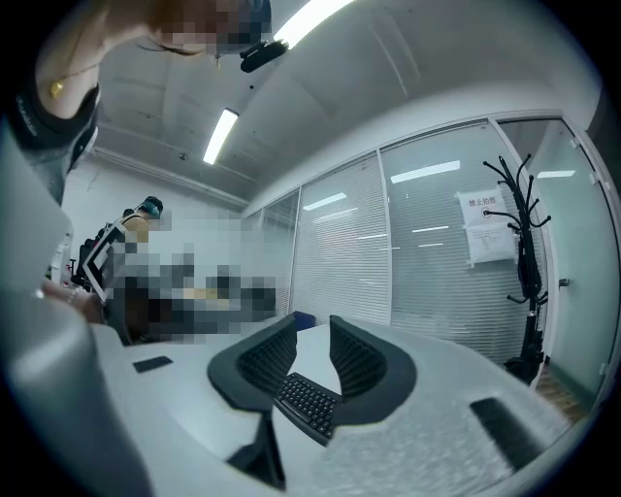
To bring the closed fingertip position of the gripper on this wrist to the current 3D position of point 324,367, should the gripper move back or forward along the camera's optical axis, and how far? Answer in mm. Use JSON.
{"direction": "forward", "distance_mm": 417}

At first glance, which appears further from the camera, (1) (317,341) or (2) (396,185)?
(2) (396,185)

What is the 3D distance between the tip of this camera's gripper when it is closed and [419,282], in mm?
1016

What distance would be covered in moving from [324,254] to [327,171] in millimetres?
994

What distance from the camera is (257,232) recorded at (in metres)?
2.71

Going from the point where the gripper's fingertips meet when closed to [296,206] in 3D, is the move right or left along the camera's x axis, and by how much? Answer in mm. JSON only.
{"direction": "left", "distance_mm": 183}

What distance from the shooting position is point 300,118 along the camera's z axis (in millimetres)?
2088

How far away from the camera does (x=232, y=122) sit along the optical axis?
1403mm

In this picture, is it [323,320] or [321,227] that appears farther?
[321,227]

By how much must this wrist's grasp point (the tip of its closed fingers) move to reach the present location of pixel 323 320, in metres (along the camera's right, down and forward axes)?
(0.129, 0.655, 1.131)

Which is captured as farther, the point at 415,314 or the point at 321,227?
the point at 321,227

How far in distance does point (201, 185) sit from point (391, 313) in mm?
3953

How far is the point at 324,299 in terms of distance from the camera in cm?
128.9

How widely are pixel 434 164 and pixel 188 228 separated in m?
4.29

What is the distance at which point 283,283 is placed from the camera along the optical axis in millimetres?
1768

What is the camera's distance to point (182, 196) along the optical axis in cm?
278.8

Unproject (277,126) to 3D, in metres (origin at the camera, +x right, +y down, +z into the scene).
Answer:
(-0.604, -2.194, 2.257)

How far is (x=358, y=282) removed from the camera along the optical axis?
3.629 ft

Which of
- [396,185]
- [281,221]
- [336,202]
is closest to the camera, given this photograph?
[396,185]

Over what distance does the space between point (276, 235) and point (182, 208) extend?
2699 millimetres

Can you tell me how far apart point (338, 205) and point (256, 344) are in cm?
147.0

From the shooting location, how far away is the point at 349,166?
56.39 inches

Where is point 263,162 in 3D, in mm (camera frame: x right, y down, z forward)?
(-1150, -1995, 3211)

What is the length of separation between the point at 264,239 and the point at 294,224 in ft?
2.71

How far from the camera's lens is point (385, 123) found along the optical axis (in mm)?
1161

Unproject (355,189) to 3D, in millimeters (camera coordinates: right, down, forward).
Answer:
(437, -521, 1320)

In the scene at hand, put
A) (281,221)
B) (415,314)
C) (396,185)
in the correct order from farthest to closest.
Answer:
(281,221) > (396,185) > (415,314)
